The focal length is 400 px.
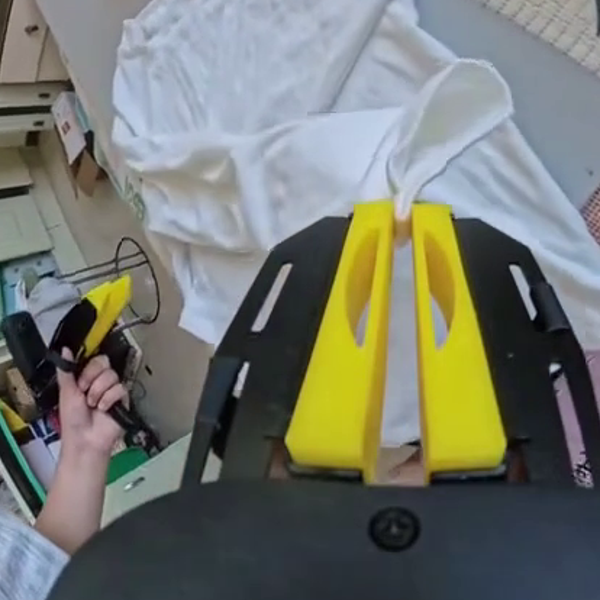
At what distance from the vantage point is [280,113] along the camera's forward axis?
1.249 feet

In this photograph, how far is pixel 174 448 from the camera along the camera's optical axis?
2006 millimetres

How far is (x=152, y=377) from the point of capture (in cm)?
210.3

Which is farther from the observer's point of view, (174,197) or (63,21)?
(63,21)

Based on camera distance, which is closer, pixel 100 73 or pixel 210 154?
pixel 210 154

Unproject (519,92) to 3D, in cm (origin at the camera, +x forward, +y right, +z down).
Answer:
(24.5, 16.1, -15.3)

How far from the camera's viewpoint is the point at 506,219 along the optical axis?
10.85 inches

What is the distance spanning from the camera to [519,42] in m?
0.236

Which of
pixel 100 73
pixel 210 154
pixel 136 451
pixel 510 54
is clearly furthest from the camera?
pixel 136 451

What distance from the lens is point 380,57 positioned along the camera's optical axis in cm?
30.0

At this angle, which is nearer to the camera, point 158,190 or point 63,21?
point 158,190

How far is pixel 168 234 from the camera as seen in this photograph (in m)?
0.544

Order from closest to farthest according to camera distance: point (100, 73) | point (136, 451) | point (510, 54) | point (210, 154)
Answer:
point (510, 54) → point (210, 154) → point (100, 73) → point (136, 451)

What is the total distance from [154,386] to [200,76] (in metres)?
1.943

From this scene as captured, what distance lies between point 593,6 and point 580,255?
196 mm

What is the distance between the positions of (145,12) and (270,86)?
0.321 meters

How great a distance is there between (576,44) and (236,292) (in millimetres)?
443

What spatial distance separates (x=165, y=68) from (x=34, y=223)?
2.152 m

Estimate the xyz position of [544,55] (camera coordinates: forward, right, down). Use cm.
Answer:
(22.8, 17.8, -18.0)

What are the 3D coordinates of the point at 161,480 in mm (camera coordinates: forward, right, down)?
(1866, -682, 863)

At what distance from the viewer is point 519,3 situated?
224 mm

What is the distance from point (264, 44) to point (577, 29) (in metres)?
0.305

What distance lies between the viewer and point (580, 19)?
201 millimetres
